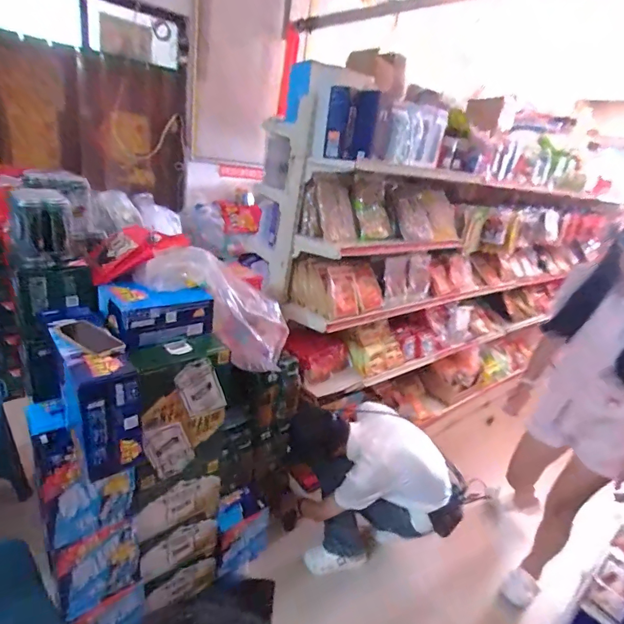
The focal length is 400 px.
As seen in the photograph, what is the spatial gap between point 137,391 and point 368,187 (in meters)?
1.336

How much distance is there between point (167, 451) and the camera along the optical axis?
118.1cm

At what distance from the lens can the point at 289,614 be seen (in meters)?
1.665

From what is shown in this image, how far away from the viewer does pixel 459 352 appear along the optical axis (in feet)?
8.417

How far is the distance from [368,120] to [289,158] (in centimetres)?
43.0

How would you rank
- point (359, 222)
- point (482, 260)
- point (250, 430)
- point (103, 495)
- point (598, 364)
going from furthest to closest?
point (482, 260) > point (359, 222) > point (250, 430) > point (598, 364) > point (103, 495)

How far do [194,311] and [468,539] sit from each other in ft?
6.072

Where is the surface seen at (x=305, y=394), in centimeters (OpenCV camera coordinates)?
(-2.8, 36.0, 175.4)

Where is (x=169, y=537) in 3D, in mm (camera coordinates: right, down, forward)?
(-466, 738, 1311)

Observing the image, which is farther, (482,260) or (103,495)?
(482,260)

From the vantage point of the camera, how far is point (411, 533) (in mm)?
1559

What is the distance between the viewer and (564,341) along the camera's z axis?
1.475 meters

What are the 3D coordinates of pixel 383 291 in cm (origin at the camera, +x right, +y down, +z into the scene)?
(33.5, -9.5, 187.8)

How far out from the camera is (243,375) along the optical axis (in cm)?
152.8

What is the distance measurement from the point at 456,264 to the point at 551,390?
1.188m

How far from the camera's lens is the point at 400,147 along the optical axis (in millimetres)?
1586

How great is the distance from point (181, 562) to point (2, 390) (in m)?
1.355

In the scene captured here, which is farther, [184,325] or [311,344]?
[311,344]

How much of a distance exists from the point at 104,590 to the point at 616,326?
178.4 cm

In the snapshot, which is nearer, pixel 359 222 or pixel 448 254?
pixel 359 222

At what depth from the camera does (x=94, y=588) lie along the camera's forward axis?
3.811 feet

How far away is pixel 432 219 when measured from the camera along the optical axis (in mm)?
2214

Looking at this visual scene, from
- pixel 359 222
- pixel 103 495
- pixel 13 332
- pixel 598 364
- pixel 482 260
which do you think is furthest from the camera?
pixel 482 260
